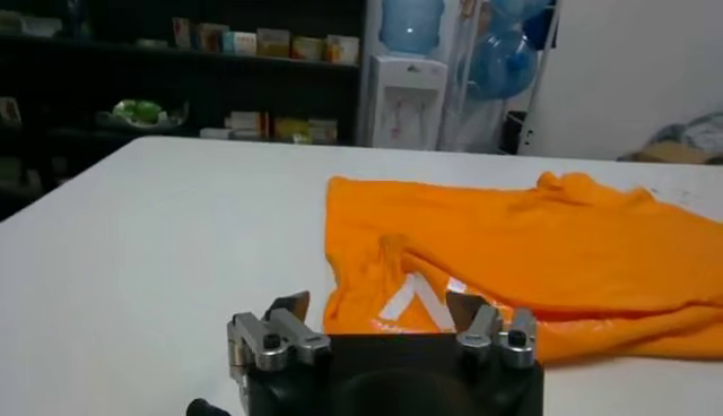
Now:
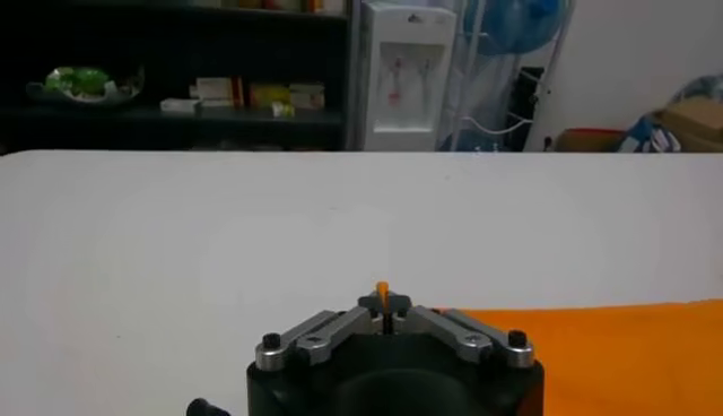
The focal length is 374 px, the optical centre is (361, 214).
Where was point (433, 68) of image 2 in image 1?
[428, 108]
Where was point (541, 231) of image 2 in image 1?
[460, 187]
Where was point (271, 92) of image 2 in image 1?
[293, 125]
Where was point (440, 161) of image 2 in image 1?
[407, 154]
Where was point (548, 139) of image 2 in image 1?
hidden
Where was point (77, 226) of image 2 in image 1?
[189, 170]
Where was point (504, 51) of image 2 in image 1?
[490, 97]
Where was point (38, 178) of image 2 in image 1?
[160, 149]
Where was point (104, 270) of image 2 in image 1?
[209, 186]
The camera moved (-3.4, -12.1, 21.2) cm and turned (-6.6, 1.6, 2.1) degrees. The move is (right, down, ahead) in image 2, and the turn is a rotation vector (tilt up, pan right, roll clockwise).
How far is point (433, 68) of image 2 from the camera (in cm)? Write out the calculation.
Same point in image 1: (428, 108)
Lens distortion: small
Corrected for the turn = (428, 108) rotated by (6.6, -1.6, -2.1) degrees = (415, 58)
Parallax in x = 415 − 433 = -18 px
Pixels from centre = 415 − 361 = 54 px
Depth = (focal length × move right − pixels from centre × move ahead) / parallax = (374 × (-3.4) − 54 × 21.2) / (-18) = (-1271.6 − 1144.8) / (-18) = -2416.4 / (-18) = 134.2 cm
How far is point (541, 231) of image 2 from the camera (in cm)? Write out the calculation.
Same point in image 1: (460, 187)
Lens distortion: small
Corrected for the turn = (460, 187) rotated by (6.6, -1.6, -2.1) degrees = (448, 140)
Parallax in x = 448 − 541 = -93 px
Pixels from centre = 448 − 361 = 87 px
Depth = (focal length × move right − pixels from centre × move ahead) / parallax = (374 × (-3.4) − 87 × 21.2) / (-93) = (-1271.6 − 1844.4) / (-93) = -3116 / (-93) = 33.5 cm
